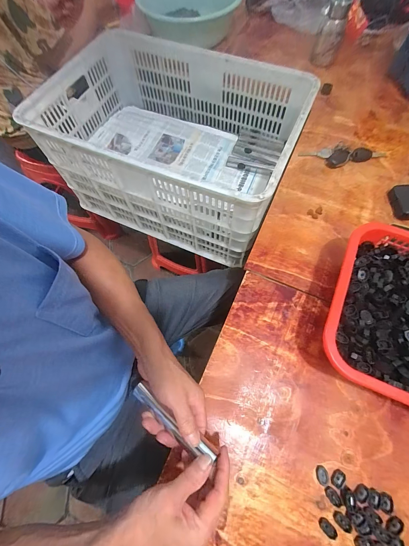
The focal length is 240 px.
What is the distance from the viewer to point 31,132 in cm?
53.9

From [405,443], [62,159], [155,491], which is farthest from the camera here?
[62,159]

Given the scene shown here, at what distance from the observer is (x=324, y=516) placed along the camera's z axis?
0.32 meters

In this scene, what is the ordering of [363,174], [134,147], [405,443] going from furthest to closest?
[134,147] → [363,174] → [405,443]

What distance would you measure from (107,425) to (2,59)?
866mm

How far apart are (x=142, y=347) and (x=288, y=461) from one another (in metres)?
0.27

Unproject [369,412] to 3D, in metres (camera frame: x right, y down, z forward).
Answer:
(0.253, 0.214, 0.369)

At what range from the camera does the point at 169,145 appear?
716mm

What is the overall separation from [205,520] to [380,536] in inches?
9.82

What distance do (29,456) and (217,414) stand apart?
23.8 centimetres

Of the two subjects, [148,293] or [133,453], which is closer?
[133,453]

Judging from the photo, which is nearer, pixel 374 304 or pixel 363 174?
pixel 374 304

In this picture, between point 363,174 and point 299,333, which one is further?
point 363,174

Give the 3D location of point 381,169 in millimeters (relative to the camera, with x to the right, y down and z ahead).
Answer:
(390, -229, 531)

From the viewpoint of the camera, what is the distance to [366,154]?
54.1cm

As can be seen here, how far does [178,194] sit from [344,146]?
0.40 metres

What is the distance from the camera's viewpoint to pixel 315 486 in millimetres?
336

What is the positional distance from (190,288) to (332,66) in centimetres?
71.8

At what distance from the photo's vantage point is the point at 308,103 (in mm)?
518

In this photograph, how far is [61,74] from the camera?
2.034 feet

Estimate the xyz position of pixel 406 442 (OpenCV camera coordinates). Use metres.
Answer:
(0.298, 0.249, 0.354)

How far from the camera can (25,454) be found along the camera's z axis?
0.24 m

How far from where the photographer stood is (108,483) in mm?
427
